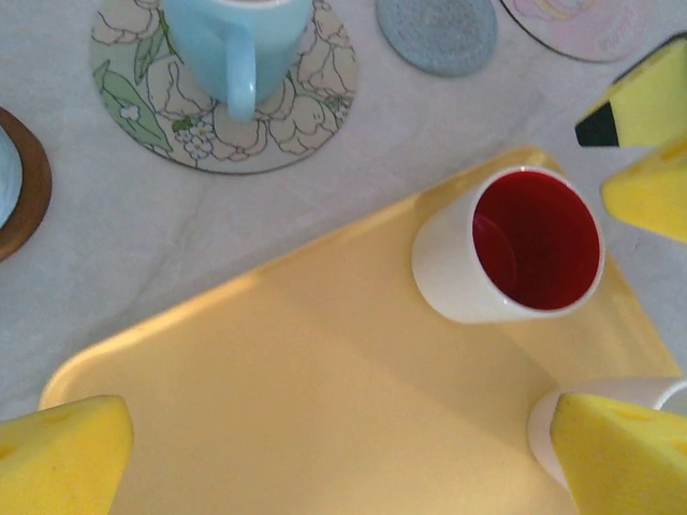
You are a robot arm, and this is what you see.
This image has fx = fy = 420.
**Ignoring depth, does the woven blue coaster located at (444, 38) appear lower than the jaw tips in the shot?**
no

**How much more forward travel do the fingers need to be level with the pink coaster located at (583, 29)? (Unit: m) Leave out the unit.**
0.370

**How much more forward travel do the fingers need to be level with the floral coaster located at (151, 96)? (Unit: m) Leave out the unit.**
0.228

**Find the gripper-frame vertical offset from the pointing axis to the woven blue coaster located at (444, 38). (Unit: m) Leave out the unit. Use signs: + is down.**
-0.085

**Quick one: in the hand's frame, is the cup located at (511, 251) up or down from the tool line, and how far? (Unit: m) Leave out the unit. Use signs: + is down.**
0.055

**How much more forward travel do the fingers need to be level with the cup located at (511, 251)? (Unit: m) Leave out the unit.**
0.204

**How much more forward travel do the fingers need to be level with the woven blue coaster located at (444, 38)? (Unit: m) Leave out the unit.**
0.317

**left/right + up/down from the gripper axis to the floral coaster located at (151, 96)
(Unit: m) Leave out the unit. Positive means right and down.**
[-0.123, -0.048]

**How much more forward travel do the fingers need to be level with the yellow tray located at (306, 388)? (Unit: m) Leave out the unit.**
0.129

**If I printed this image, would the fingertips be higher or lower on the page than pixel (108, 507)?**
higher

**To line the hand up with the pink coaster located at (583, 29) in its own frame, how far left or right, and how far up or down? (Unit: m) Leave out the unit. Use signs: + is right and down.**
[0.227, -0.094]

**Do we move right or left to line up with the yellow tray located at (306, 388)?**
left

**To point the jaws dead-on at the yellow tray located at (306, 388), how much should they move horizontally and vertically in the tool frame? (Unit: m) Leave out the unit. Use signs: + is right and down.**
[-0.019, 0.112]

